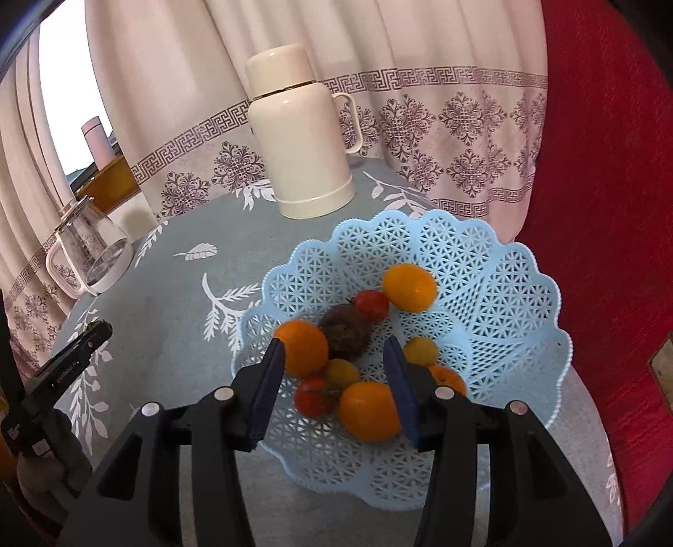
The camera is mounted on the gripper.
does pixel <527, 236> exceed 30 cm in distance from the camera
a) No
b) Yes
b
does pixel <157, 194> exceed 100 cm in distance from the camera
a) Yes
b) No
b
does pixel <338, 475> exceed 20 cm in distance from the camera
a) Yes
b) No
b
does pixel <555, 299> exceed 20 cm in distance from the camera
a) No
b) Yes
a
